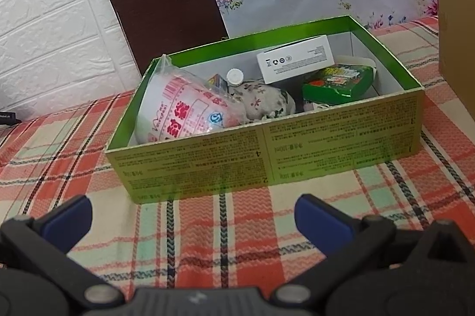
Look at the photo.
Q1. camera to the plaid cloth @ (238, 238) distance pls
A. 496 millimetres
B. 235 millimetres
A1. B. 235 millimetres

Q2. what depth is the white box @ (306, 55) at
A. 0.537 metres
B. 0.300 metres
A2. B. 0.300 metres

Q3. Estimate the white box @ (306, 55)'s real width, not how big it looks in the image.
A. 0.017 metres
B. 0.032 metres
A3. B. 0.032 metres

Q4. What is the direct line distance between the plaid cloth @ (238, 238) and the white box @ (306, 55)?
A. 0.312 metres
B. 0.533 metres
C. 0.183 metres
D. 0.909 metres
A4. C. 0.183 metres

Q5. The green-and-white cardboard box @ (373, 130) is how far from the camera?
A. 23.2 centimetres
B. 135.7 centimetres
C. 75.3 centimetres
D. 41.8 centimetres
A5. A. 23.2 centimetres

